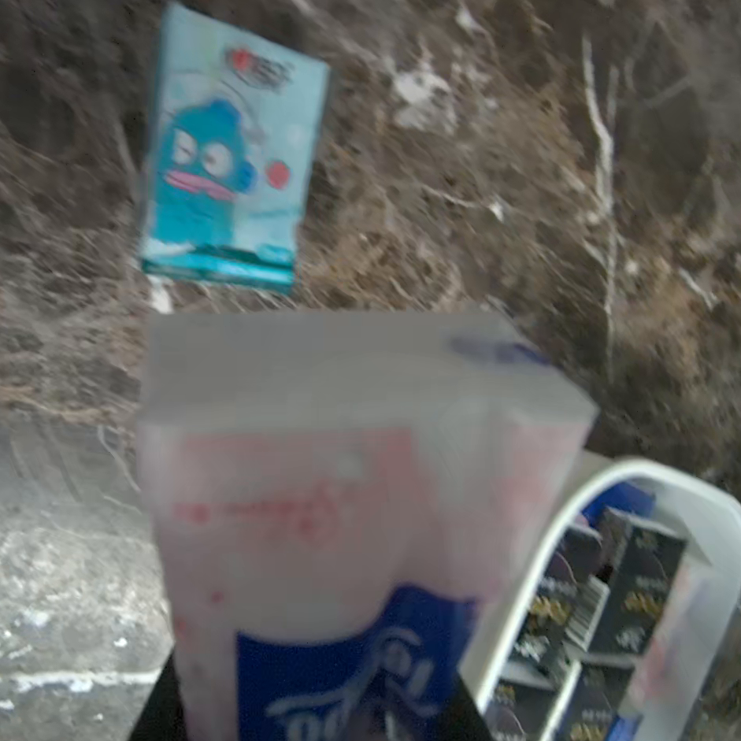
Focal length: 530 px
Question: Tell me the width of the teal pack located at <232, 150> in the real world. Tell me briefly.
Answer: The teal pack located at <232, 150> measures 0.052 m across.

Question: So how far away from us is the teal pack located at <232, 150> in this picture? Answer in a sentence.
Answer: Relative to the camera, the teal pack located at <232, 150> sits at a depth of 0.165 m.

